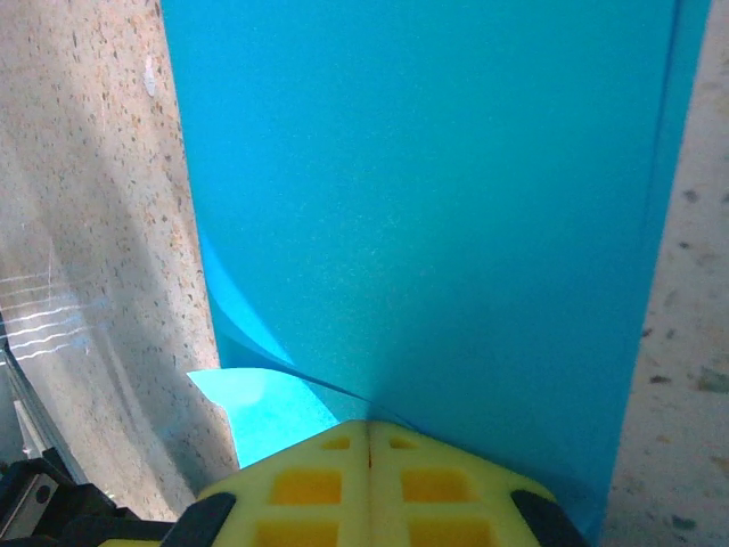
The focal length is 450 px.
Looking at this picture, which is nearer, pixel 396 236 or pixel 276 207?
pixel 396 236

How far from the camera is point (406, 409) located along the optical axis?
8.4 cm

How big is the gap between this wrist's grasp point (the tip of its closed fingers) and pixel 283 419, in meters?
0.031

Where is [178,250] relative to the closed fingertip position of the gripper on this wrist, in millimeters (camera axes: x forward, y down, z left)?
(48, -43, 61)

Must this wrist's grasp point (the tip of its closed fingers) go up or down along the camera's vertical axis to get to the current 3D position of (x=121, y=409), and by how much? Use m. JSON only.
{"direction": "down", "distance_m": 0.034}

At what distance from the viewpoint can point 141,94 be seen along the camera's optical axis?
0.136 metres

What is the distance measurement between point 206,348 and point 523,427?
0.106 metres

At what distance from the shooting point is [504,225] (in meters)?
0.062

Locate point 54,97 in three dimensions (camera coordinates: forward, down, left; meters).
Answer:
(0.198, -0.081, 0.140)

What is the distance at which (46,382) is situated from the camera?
388 millimetres

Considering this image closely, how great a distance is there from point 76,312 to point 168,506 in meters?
0.122

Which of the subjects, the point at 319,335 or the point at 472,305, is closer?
the point at 472,305

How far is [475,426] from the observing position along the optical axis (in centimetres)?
7.4

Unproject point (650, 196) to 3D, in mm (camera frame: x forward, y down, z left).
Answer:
(50, -9, -32)

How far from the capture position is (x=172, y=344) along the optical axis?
0.162 metres

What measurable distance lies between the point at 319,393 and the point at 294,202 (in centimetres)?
4.3

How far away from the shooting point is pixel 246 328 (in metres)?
0.117

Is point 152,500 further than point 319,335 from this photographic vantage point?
Yes

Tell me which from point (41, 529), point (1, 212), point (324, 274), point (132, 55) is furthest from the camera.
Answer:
point (1, 212)

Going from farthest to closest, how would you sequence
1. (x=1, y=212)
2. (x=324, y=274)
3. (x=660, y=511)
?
(x=1, y=212) > (x=324, y=274) > (x=660, y=511)

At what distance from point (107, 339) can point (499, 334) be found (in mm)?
215

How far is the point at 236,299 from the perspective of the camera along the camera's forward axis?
0.386 feet

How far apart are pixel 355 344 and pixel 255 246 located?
0.117 ft

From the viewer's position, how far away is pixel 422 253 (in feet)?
0.238

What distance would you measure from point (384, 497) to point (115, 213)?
0.527 feet

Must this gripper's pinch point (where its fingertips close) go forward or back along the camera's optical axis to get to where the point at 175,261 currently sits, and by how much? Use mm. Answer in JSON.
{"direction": "forward", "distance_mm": 51}

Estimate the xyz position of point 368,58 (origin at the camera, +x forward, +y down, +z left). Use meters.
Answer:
(0.072, -0.035, 0.000)
